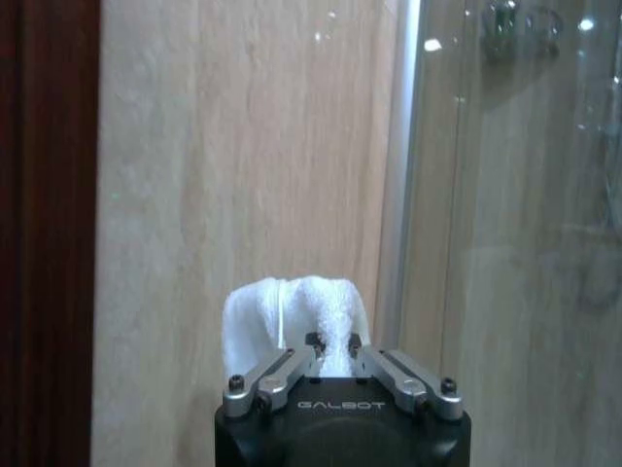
3D distance between the towel near x=292, y=315 and pixel x=483, y=260 - 45.5 cm.
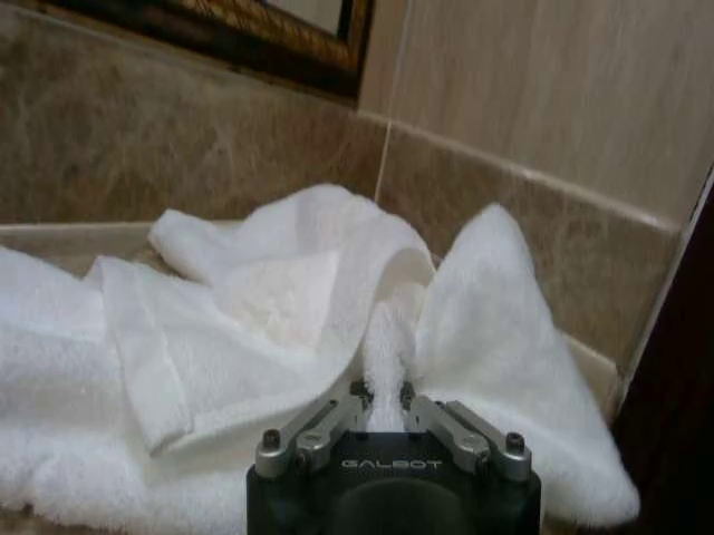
3D distance between pixel x=208, y=93 and pixel x=520, y=182 - 33.8 cm.
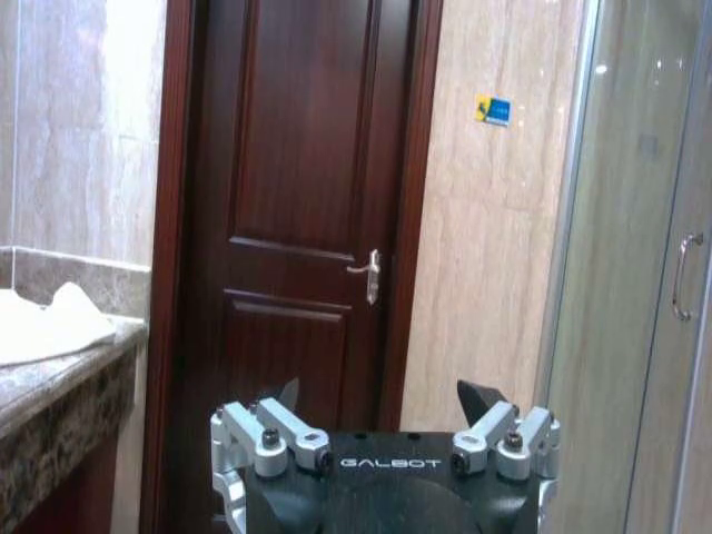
3D distance between the towel near x=46, y=323 and pixel x=633, y=326 - 148.8 cm.
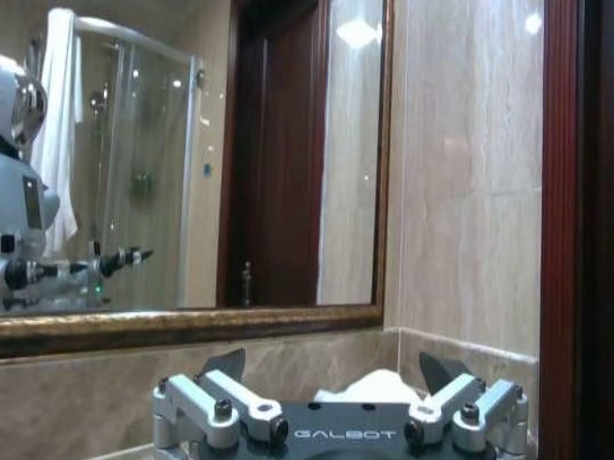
3D distance between pixel x=383, y=94 and pixel x=390, y=216 - 26.3 cm.
